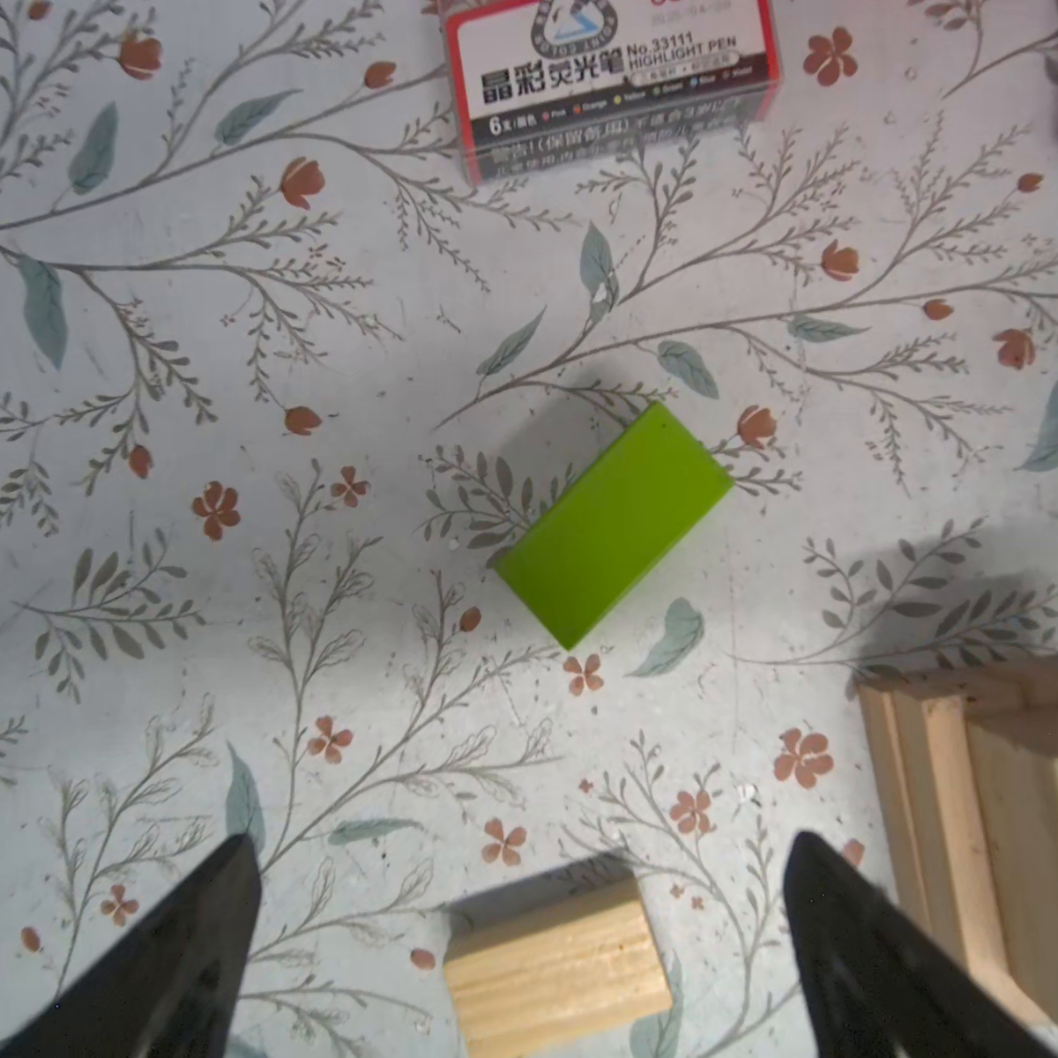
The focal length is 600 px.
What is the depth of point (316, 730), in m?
0.191
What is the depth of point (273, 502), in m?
0.195
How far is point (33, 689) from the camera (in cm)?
20.0
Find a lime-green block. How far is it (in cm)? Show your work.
Location: (613, 527)
Opposite edges: (529, 610), (698, 441)
Apparent size = sqrt((698 - 529)**2 + (610 - 441)**2) = 239 px
Physical size ~ 6.0 cm
Distance from the camera = focal length * physical size / apparent size = 600 * 6.0 / 239 = 15.1 cm
